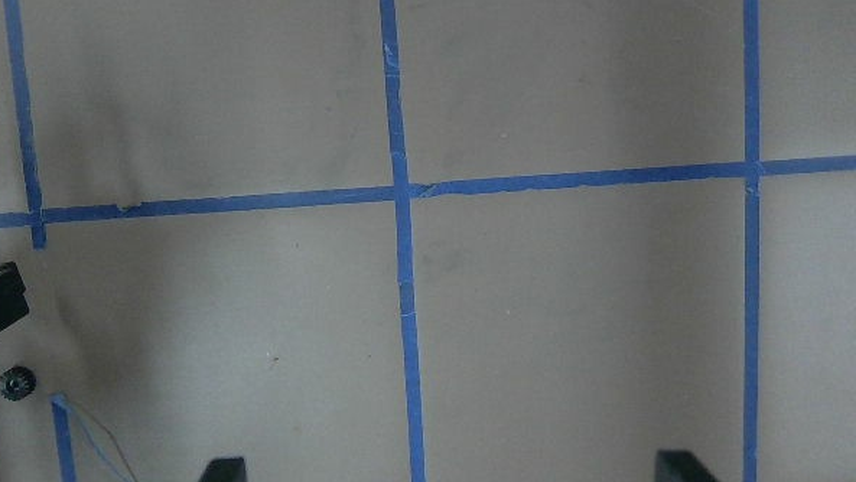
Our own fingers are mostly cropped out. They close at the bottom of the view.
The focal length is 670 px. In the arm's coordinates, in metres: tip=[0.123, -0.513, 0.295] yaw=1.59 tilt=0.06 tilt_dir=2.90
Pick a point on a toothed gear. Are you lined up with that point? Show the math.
Toothed gear: pixel (16, 383)
Going straight down, the gripper lands at: (410, 287)
Error right in the image ≈ -0.269 m
Error up in the image ≈ -0.057 m
Image right, in the arm's axes = (cos(yaw), sin(yaw)) = (cos(1.59), sin(1.59)) = (-0.019, 1.000)
Image up, in the arm's axes = (-sin(yaw), cos(yaw)) = (-1.000, -0.019)
Move = error right × image right + error up × image up = -0.269 × (-0.019, 1.000) + (-0.057) × (-1.000, -0.019) = (0.062, -0.268) m
New position = tip + move = (0.123, -0.513) + (0.062, -0.268) = (0.185, -0.781) m
Distance to move = √(0.062² + (-0.268)²) = 0.275 m
Lined up (within 0.02 m)? 0.275 ≥ 0.02, so no
